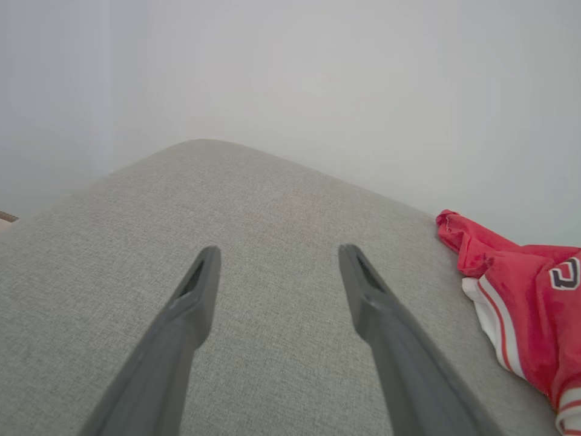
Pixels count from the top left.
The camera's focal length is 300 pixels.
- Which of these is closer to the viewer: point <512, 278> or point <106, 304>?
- point <106, 304>
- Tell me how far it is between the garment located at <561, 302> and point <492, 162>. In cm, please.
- 41.8 centimetres
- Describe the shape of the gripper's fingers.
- They are long and tapered, narrowing toward blunt, rounded tips.
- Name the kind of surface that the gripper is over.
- A grey, fabric-like surface
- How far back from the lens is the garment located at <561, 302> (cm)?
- 23.5 centimetres
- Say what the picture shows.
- Two dark gripper fingers reach over a grey textured surface against a pale wall, with a crumpled red and white piece of fabric at the right edge.
